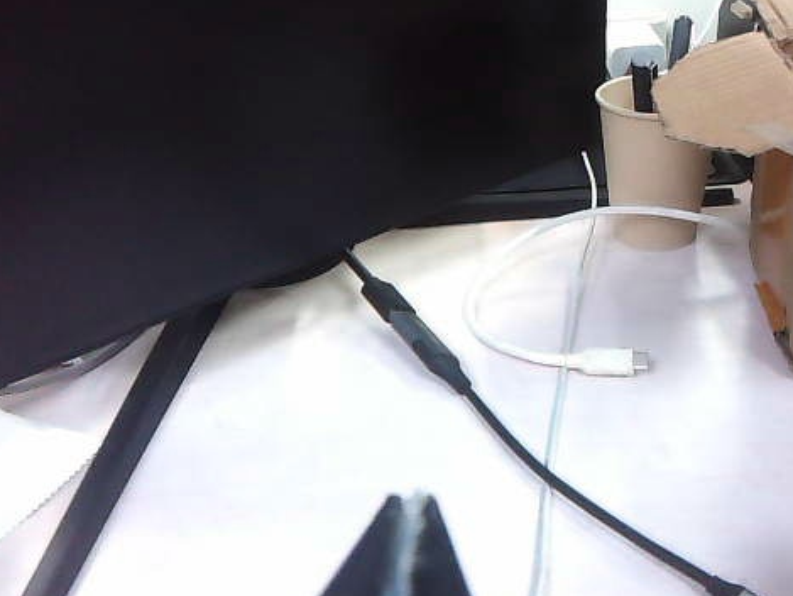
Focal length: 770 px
[INFO] the paper cup near (x=653, y=168) left/right of gripper: Right
[INFO] the monitor near (x=257, y=43) distance from fingertips: 11.1 inches
[INFO] the paper cup near (x=653, y=168) ahead of fingertips along the tool axis: 13.6 inches
